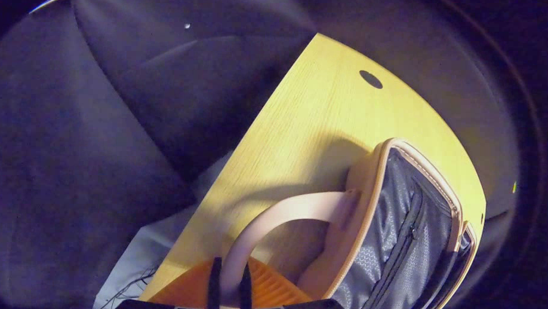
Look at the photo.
Question: What's the camera depth reading for pixel (316, 204), in cm? Leave out the unit.
Answer: 13

Question: What's the camera depth reading for the handle seen at (267, 218), in cm? Leave out the unit. If something is missing from the image, reply missing.
Answer: 12

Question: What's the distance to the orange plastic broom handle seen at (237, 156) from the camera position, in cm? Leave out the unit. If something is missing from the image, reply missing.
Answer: missing

